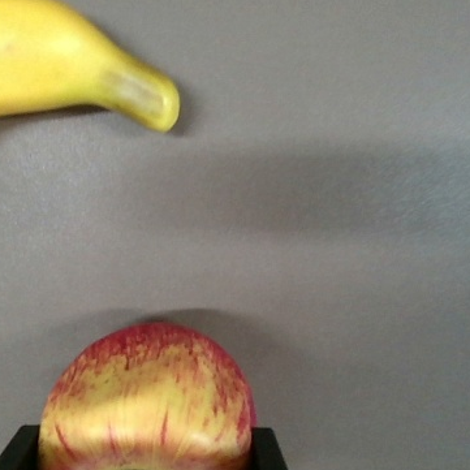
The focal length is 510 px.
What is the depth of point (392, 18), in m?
0.17
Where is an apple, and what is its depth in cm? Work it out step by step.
Position in the image: (149, 421)
Opposite edges: (39, 449), (247, 455)
Span in pixels = √((247 - 39)² + (455 - 449)²) = 208 px
Actual span ≈ 5.7 cm
Depth = focal length · actual span / span in pixels = 510 · 5.7 / 208 = 14.0 cm
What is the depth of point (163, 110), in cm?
16.1
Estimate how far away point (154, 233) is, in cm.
19.0
